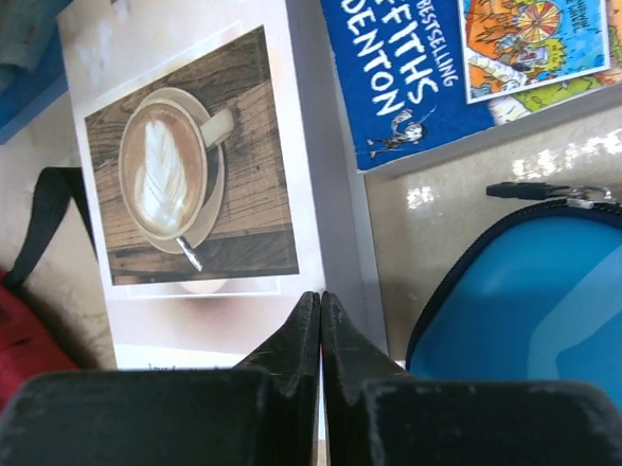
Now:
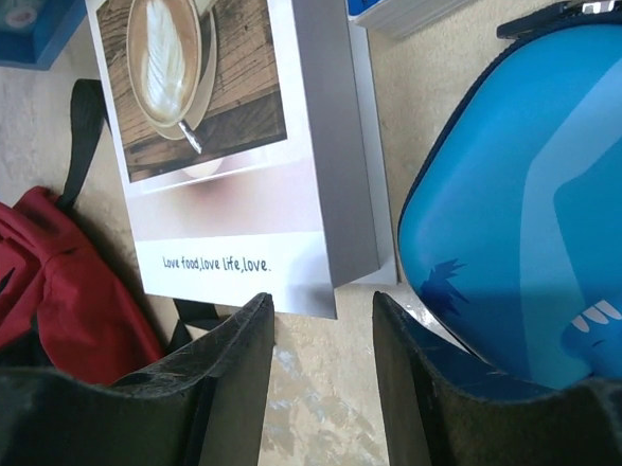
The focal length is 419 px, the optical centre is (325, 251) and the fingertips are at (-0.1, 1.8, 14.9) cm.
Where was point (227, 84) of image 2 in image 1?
[234, 213]
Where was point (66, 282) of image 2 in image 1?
[16, 377]
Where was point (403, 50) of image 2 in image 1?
[396, 188]
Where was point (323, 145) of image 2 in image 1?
[333, 284]
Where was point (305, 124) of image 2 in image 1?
[319, 265]
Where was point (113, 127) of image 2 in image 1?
[96, 228]
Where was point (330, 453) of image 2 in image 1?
out of view
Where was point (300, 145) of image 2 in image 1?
[312, 281]
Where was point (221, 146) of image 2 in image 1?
[225, 269]
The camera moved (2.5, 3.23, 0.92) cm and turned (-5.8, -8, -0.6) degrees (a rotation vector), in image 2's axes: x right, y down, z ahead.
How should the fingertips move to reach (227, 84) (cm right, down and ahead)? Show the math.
In image 1: (234, 213)
Lens distortion: small
With the camera's turn undone = (234, 213) rotated by (5.8, 8, 0.6) degrees = (294, 170)
Parallax in y = 170 - 84 = 86 px
Pixels from centre = 170 - 251 = -81 px
Depth = (focal length × move down - pixels from centre × move ahead) / parallax = (419 × 3.23 - (-81) × 0.92) / 86 = (1353.37 - (-74.52)) / 86 = 1427.89 / 86 = 16.6 cm
Right of the camera = (x - centre x) × depth / focal length = (227 - 325) × 16.6 / 419 = -3.9 cm
Down from the camera = (y - centre y) × depth / focal length = (84 - 251) × 16.6 / 419 = -6.6 cm
Offset = (right, down, depth) - fingertips = (-3.9, -6.6, 16.6) - (-0.1, 1.8, 14.9) = (-3.8, -8.4, 1.7) cm
Between the fingers? no
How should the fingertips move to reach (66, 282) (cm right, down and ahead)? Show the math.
In image 1: (16, 377)
Lens distortion: small
With the camera's turn undone = (16, 377) rotated by (5.8, 8, 0.6) degrees = (103, 321)
Parallax in y = 321 - 282 = 39 px
Pixels from centre = 321 - 251 = 70 px
Depth = (focal length × move down - pixels from centre × move ahead) / parallax = (419 × 3.23 - 70 × 0.92) / 39 = (1353.37 - 64.4) / 39 = 1288.97 / 39 = 33.1 cm
Right of the camera ≈ -20.8 cm
Down from the camera ≈ 2.5 cm
Offset = (right, down, depth) - fingertips = (-20.8, 2.5, 33.1) - (-0.1, 1.8, 14.9) = (-20.7, 0.7, 18.2) cm
Between the fingers? no
